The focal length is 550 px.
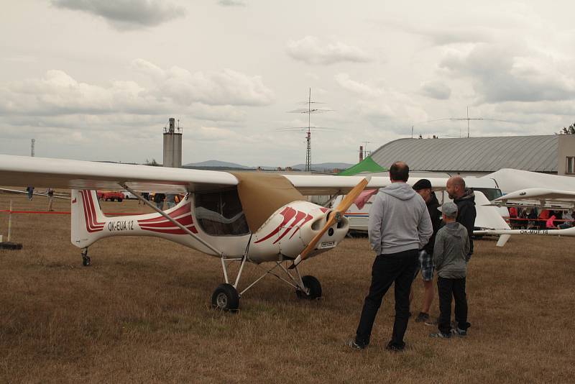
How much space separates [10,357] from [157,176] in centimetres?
278

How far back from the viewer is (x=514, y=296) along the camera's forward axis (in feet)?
28.7

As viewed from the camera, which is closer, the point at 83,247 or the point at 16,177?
the point at 16,177

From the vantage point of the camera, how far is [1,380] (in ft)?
14.9

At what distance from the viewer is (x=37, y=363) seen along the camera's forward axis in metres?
5.02

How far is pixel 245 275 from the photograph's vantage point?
1014cm

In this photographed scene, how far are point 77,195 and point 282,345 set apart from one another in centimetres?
631

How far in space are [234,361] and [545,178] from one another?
21142mm

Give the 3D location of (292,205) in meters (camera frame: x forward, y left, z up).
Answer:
(7.12, -0.07, -0.17)

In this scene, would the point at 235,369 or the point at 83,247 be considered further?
the point at 83,247

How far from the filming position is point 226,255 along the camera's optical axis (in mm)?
7949

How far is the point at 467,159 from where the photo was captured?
49562 millimetres

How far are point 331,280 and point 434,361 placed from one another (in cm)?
470

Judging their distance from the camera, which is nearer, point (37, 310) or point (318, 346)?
point (318, 346)

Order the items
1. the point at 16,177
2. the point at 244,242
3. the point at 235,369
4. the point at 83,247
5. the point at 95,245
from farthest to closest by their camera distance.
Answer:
the point at 95,245
the point at 83,247
the point at 244,242
the point at 16,177
the point at 235,369

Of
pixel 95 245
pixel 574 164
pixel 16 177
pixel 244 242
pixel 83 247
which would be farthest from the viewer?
pixel 574 164

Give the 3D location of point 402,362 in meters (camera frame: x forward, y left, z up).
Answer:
(5.21, -1.08, -1.61)

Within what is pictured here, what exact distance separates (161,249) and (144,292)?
5.14 metres

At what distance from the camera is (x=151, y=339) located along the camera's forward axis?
5922 mm

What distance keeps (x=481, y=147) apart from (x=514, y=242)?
35.7 m

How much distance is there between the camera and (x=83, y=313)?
273 inches

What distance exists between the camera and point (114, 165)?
6.93 meters

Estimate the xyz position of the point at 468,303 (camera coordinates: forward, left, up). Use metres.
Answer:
(8.12, -2.66, -1.63)
